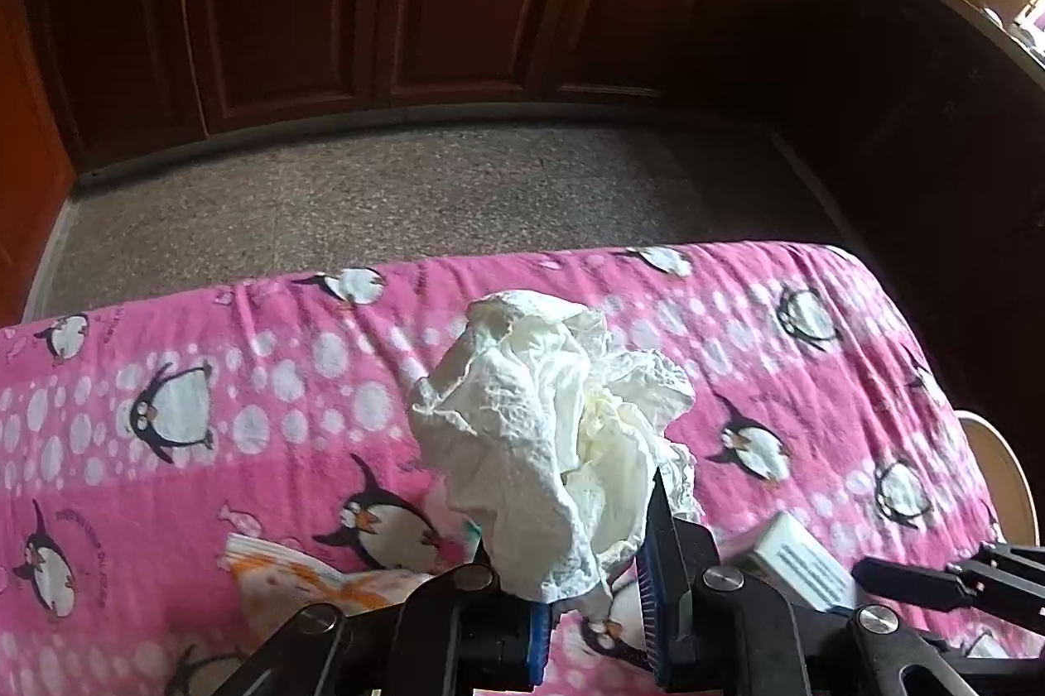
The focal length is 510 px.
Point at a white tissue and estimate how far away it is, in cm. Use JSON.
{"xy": [543, 423], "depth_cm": 8.0}
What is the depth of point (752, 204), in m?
1.30
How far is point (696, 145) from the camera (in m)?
1.37
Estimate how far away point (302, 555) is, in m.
0.16
